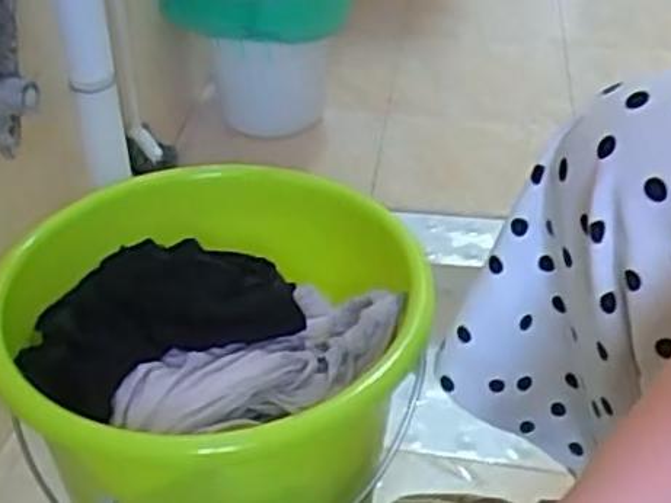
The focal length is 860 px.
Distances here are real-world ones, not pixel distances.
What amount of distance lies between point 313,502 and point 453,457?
1.103 feet

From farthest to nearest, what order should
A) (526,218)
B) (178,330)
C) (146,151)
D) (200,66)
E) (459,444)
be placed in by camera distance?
1. (200,66)
2. (146,151)
3. (459,444)
4. (178,330)
5. (526,218)

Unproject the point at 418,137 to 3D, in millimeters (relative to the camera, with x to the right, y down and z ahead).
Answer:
(135, -186, 1403)

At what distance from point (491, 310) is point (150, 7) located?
74.8 cm

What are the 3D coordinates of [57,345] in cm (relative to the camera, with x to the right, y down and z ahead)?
(-19.8, 6.7, 60.2)

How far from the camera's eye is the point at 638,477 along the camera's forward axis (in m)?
0.36

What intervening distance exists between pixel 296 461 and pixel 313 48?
2.692ft

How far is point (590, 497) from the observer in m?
0.37

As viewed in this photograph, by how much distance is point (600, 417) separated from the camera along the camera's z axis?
52.1 cm

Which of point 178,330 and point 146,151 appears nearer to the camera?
point 178,330

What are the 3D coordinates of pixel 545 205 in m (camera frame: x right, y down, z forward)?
(0.120, -0.026, 0.499)

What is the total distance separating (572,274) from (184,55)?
0.85 metres

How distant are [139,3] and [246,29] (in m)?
0.14

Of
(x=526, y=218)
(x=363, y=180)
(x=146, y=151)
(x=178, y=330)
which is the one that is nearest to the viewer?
(x=526, y=218)

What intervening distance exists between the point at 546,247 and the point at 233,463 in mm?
227

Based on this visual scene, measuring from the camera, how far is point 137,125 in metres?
1.09

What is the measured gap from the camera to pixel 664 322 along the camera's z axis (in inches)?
17.30

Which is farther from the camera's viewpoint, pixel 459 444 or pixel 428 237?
pixel 428 237

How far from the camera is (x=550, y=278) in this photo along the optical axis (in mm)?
535

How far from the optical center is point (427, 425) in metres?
0.87

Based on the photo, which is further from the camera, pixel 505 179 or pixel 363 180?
pixel 363 180

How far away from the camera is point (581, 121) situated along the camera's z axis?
1.522 feet

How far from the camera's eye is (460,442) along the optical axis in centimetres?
87.7
